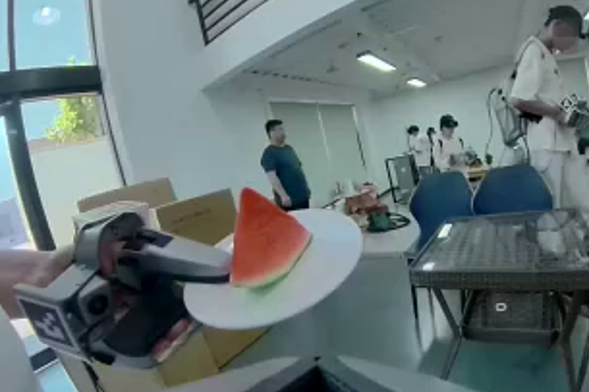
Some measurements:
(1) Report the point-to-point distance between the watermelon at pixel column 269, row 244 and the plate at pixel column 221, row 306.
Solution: About 5.7 cm
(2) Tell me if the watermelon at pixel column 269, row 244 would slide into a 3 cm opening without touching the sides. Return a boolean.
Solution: False
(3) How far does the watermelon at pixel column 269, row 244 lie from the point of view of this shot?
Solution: About 21.4 cm
